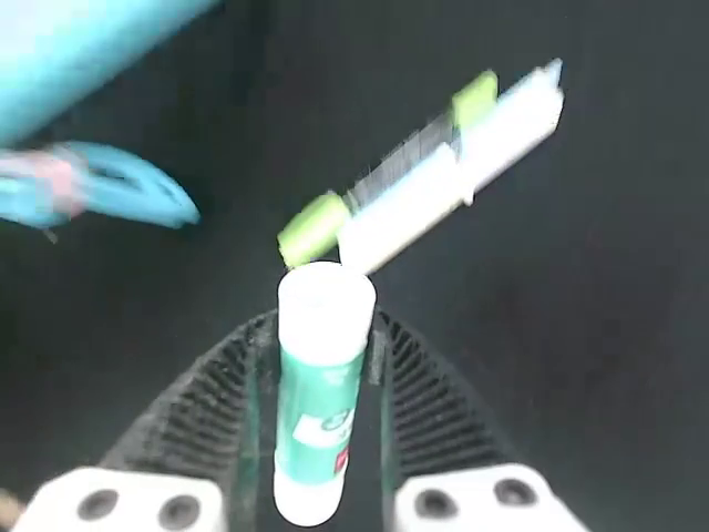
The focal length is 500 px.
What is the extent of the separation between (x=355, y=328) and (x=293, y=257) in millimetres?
153

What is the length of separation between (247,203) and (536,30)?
0.186 m

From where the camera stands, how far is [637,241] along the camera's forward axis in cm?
30.3

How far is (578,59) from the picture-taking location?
286 millimetres

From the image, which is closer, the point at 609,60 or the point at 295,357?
the point at 295,357

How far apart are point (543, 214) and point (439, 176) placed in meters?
0.068

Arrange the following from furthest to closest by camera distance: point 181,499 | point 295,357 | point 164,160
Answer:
point 164,160 > point 295,357 > point 181,499

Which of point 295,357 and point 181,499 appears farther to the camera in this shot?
point 295,357

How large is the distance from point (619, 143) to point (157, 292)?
0.273 meters

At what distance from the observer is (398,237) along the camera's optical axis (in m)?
0.275

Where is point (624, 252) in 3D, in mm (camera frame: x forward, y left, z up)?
(303, -165, 4)

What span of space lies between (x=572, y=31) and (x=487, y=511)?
0.939ft

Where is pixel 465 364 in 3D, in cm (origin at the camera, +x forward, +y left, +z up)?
(29.5, -6.9, -6.2)

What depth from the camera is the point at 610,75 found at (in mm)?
290

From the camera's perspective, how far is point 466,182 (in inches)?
11.01

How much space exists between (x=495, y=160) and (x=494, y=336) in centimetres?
10.2

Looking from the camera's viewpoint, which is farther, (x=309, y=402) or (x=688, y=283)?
(x=688, y=283)

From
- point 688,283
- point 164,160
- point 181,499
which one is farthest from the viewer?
point 688,283

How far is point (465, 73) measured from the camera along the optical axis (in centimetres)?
27.6

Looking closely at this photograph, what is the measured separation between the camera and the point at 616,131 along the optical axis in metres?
0.294

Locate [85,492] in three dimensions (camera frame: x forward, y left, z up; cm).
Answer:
(7.5, 3.9, -3.5)

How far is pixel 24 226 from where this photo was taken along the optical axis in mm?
249

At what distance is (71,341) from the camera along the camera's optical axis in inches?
10.10
